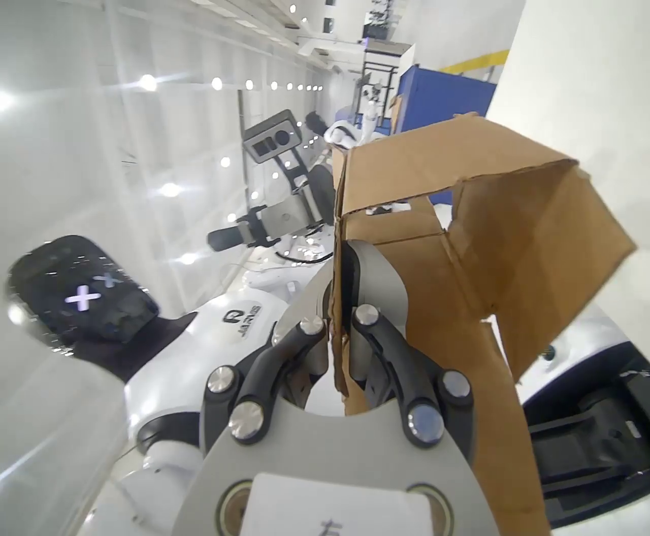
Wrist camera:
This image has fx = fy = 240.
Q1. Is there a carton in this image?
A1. yes

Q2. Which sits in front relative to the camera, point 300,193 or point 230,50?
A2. point 300,193

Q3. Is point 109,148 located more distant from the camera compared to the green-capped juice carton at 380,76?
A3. green-capped juice carton not found

